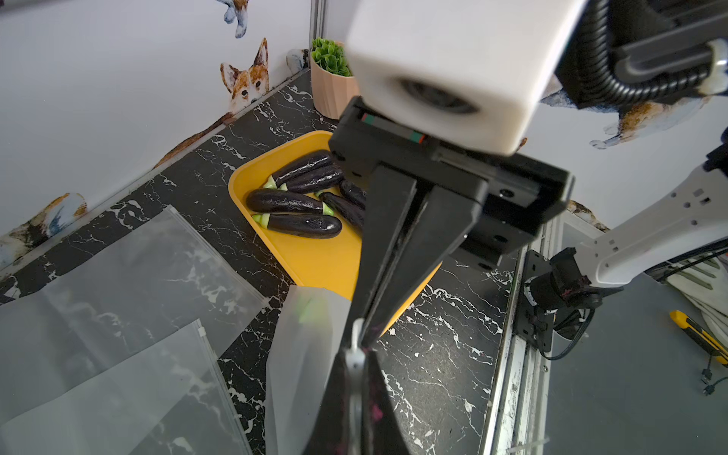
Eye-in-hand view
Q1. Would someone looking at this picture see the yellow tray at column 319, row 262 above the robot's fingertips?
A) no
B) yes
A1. B) yes

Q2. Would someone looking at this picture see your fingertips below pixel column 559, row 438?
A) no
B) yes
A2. A) no

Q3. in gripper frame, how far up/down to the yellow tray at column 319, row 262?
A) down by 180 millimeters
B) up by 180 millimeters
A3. A) down by 180 millimeters

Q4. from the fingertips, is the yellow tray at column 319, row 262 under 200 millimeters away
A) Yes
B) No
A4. B) No

